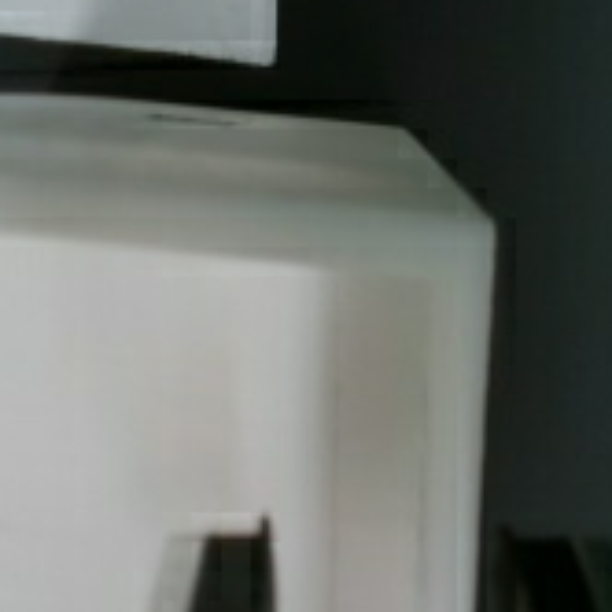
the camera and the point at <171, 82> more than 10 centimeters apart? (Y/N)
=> Y
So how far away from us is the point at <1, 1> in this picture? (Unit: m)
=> 0.19 meters
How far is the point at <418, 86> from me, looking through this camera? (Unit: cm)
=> 18 centimeters
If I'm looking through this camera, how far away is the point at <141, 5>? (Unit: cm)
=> 18 centimeters
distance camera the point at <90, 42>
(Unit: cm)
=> 19 centimeters
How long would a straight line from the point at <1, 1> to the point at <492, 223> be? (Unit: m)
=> 0.16 meters
